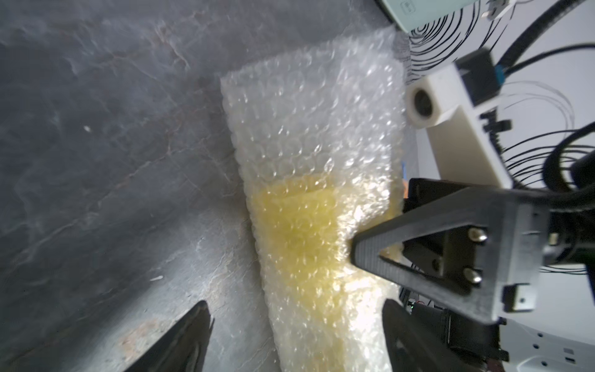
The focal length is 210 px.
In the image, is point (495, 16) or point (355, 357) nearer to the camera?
point (355, 357)

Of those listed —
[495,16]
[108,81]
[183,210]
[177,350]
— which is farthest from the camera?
[495,16]

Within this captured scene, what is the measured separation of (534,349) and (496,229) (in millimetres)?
382

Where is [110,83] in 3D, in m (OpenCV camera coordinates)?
(-0.082, -0.044, 0.093)

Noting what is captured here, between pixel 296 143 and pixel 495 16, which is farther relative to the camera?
pixel 495 16

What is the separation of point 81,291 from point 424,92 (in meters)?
0.177

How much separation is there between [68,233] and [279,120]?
99mm

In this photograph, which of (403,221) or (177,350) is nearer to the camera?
(177,350)

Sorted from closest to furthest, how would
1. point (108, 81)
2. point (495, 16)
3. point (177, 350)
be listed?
point (177, 350)
point (108, 81)
point (495, 16)

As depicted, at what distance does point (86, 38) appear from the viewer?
3.41 inches

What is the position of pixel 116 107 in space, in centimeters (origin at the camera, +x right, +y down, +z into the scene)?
(-8.1, -3.4, 9.4)

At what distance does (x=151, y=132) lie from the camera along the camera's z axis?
0.104 metres

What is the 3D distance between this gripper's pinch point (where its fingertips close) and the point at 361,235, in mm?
48

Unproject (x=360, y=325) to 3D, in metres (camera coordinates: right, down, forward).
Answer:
(0.039, 0.078, 0.126)

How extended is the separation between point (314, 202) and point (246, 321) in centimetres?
9.9

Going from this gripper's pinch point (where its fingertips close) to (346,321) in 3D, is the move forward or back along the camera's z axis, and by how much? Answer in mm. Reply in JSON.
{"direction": "forward", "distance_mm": 28}

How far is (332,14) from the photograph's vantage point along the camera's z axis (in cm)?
23.3

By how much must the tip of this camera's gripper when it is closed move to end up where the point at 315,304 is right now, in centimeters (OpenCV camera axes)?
(1.2, 1.5, 2.9)

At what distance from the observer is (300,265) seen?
0.120 metres

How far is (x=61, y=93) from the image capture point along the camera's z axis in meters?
0.082

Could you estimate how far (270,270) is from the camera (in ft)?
0.435

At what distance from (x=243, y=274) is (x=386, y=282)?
9.4cm

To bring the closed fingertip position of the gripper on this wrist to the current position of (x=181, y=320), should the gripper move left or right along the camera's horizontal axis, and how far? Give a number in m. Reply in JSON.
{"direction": "left", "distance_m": 0.043}

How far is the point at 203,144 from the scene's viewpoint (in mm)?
123

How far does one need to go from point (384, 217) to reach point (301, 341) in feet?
0.307

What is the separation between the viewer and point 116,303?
9.4cm

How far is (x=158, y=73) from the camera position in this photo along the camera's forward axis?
0.348 ft
